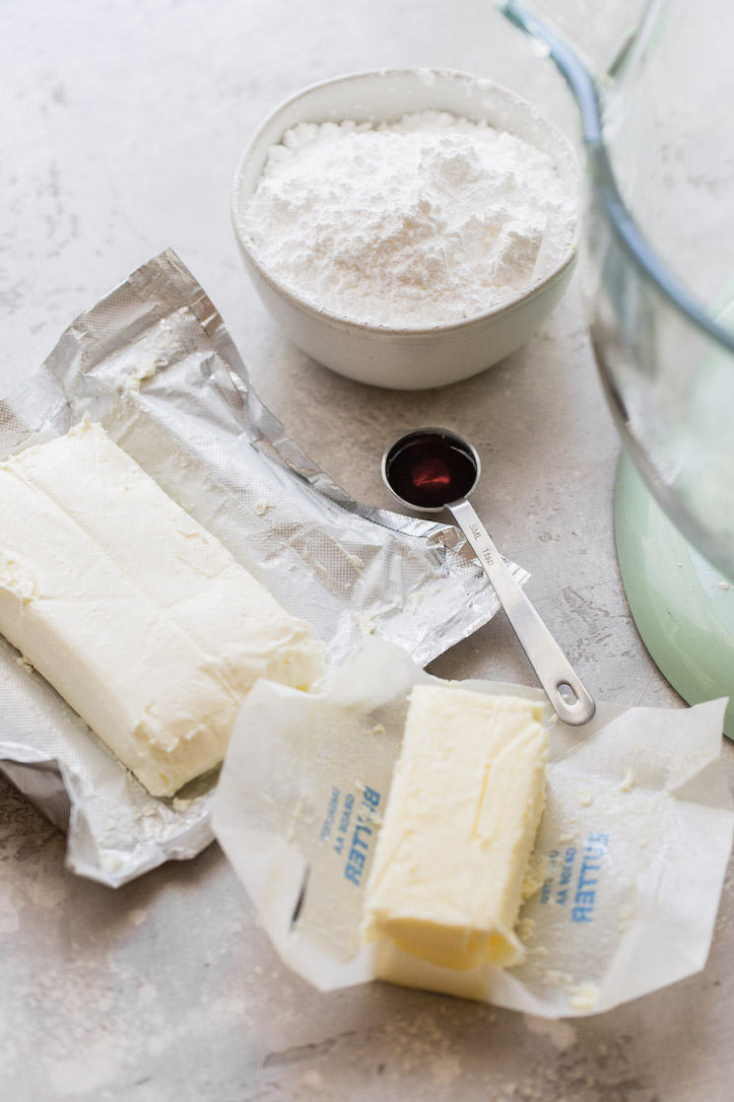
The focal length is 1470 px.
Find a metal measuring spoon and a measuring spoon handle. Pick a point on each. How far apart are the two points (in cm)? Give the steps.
Metal measuring spoon: at (448, 488), depth ≈ 44.3 cm
Measuring spoon handle: at (527, 624), depth ≈ 40.7 cm
Offset across the image ≈ 4.4 cm
Depth offset = 44.3 - 40.7 = 3.6 cm
Total distance = sqrt(offset across the image^2 + depth offset^2) = sqrt(4.4^2 + 3.6^2) = 5.7 cm
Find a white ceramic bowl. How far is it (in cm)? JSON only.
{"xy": [383, 341], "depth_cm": 42.6}
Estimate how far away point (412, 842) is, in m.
0.350
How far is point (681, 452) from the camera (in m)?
0.336
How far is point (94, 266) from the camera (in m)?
0.496
